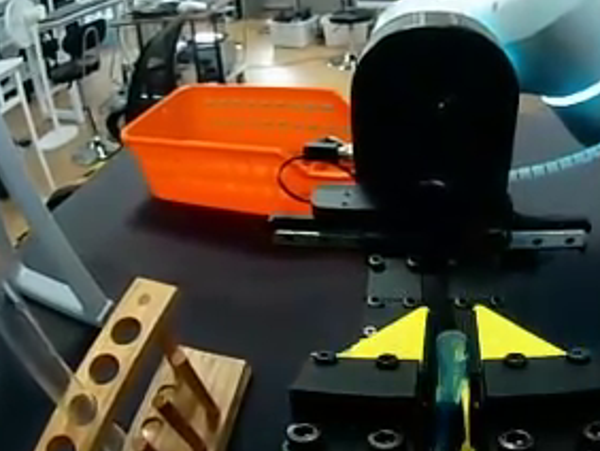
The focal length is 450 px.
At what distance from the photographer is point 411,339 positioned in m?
0.098

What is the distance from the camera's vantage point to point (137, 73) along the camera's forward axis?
93.3 centimetres

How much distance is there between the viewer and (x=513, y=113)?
0.163m

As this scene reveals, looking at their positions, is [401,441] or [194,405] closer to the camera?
[401,441]

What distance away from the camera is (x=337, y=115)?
1.699ft

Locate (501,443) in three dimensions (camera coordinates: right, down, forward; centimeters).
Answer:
(3.0, 3.8, 6.4)

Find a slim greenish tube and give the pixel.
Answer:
(450,409)

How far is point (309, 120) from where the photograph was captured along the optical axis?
534mm

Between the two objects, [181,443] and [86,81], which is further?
[86,81]

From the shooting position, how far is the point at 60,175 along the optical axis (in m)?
2.360

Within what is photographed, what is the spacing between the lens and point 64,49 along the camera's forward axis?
82.09 inches

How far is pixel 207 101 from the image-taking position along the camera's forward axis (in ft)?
1.901

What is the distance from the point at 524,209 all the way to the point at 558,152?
14.6cm

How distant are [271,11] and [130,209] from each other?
5083 mm

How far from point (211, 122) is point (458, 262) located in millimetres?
484

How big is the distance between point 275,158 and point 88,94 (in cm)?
343.0

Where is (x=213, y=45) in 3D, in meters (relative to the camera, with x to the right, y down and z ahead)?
(-0.584, -1.059, 2.619)

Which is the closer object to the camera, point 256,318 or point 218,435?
point 218,435
